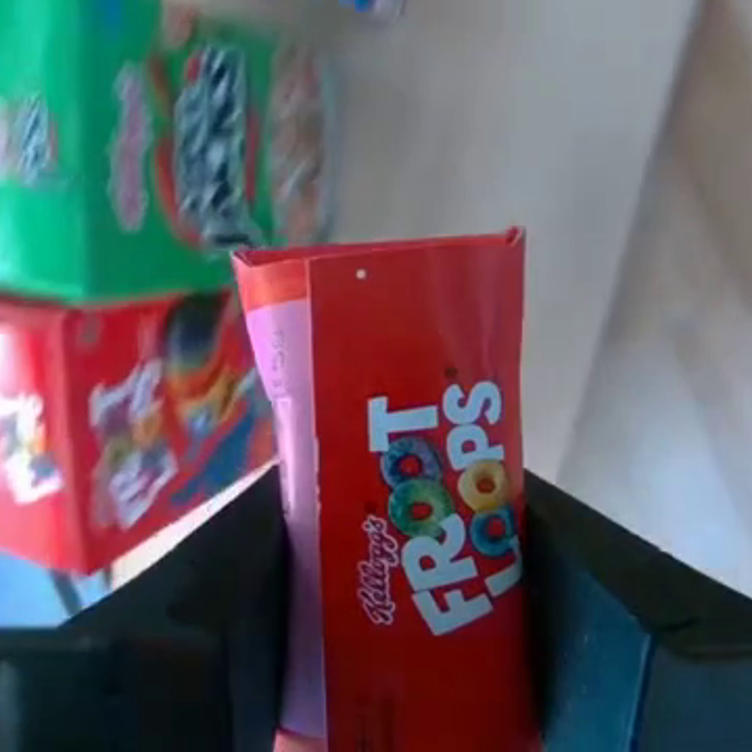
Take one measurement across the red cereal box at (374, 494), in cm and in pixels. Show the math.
True span ≈ 2.9 cm
Edge pixels: (284, 498), (522, 490)
Apparent span = sqrt((522 - 284)^2 + (498 - 490)^2) = 238 px
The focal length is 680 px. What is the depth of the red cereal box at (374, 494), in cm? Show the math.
Depth = focal length * true span / apparent span = 680 * 2.9 / 238 = 8.3 cm
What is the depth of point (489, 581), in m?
0.081
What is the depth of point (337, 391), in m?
0.077
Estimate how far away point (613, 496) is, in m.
0.274
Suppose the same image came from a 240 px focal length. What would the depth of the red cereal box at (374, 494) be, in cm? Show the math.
Depth = focal length * true span / apparent span = 240 * 2.9 / 238 = 2.9 cm
